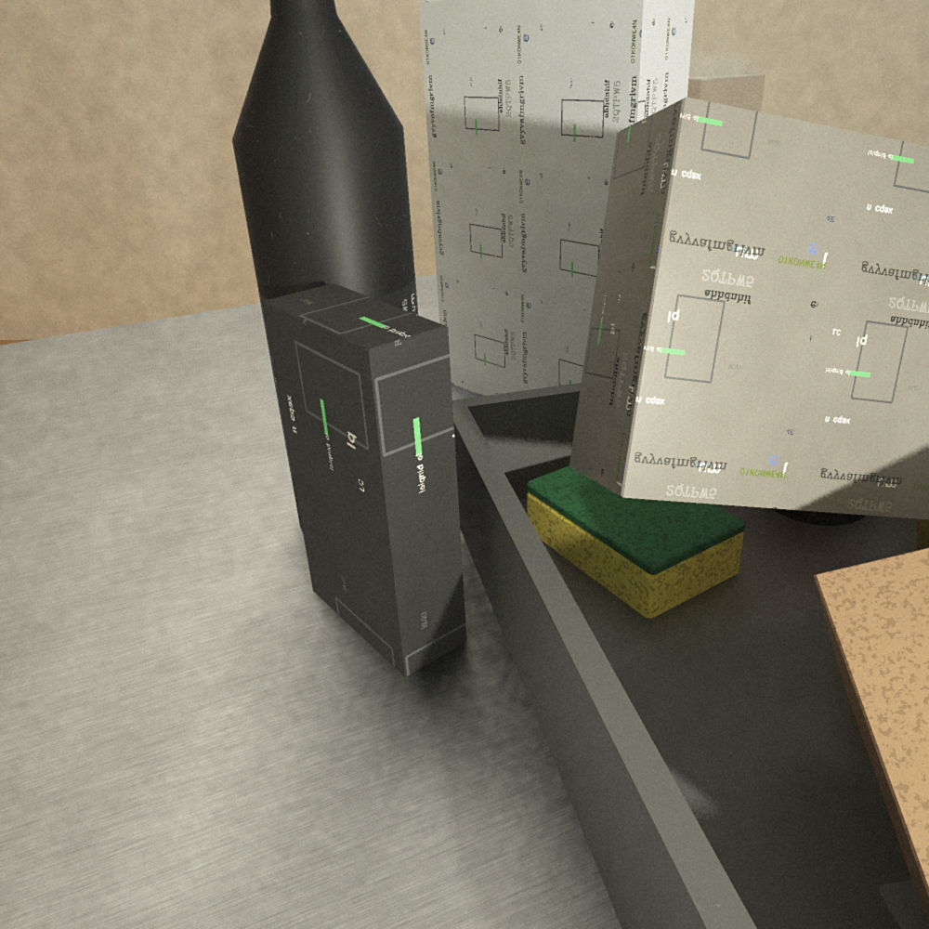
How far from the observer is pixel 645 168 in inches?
12.46

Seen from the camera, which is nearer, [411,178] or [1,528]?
[1,528]

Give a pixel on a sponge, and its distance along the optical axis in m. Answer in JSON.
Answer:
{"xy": [635, 540], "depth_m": 0.419}

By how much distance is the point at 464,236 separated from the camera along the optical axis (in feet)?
2.057

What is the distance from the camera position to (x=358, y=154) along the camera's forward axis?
1.265 ft

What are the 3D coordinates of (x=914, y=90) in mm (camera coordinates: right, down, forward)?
(1556, -1292, 2769)

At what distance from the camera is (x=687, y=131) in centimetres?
29.2

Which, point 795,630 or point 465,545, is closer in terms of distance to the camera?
point 795,630

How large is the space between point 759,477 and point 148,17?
3.239 m

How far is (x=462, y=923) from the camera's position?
284 mm

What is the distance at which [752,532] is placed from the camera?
0.480m

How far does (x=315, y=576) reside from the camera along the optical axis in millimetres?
443

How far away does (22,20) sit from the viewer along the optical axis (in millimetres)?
2892

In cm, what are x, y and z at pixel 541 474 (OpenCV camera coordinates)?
(5.0, 0.6, 52.0)

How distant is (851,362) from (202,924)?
327mm

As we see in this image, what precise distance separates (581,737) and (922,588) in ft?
0.416

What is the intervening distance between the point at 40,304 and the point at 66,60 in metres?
0.995

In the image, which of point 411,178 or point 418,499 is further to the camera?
point 411,178
